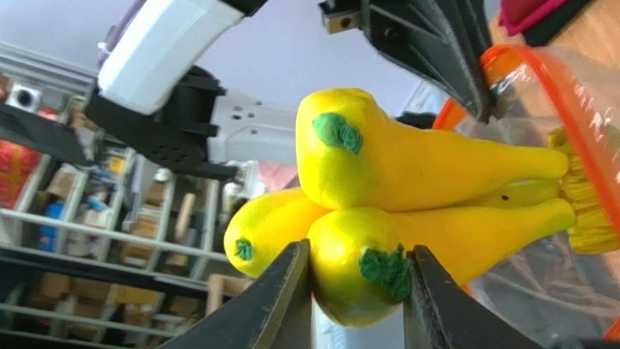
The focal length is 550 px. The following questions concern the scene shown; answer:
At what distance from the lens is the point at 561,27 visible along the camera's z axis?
60.9 centimetres

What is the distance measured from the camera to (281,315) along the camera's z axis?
9.5cm

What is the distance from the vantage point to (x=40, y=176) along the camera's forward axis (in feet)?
14.879

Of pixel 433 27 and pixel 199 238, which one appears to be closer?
pixel 433 27

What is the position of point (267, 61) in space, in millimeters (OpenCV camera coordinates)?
(-65, -180, 887)

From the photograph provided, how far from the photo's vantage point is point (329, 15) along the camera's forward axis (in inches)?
10.94

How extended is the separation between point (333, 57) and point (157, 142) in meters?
0.420

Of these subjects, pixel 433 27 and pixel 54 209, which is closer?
pixel 433 27

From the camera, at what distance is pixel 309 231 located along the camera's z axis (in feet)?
0.498

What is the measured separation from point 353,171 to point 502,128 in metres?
0.111

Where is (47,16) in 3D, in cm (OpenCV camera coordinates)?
(-37.4, -22.6, 82.4)

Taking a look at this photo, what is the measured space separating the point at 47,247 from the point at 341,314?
16.628 feet

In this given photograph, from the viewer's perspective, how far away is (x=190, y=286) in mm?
4680

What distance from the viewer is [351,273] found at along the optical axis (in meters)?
0.129

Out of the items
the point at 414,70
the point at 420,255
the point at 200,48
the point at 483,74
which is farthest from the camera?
the point at 200,48

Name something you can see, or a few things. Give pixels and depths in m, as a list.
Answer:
- bananas (420, 183): 0.161 m

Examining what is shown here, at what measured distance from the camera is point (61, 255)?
15.049ft

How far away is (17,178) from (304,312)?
4980 mm
